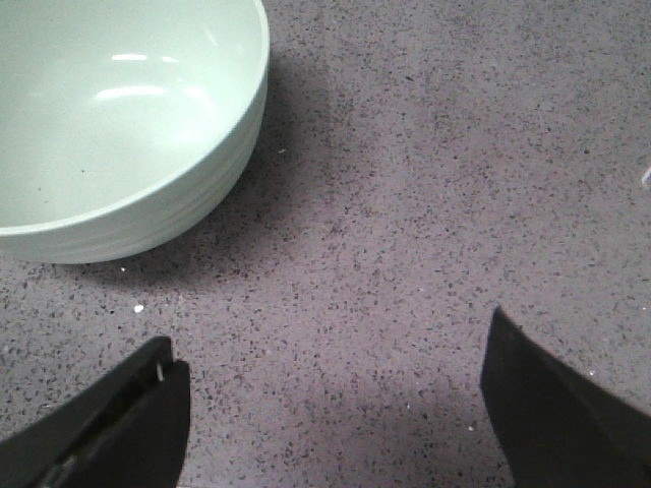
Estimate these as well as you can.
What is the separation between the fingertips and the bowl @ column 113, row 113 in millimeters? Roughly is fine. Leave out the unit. 275
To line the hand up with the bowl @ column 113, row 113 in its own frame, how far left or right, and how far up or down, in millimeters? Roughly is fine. 140 to the left; 28 up
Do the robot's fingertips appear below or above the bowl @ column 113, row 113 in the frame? below
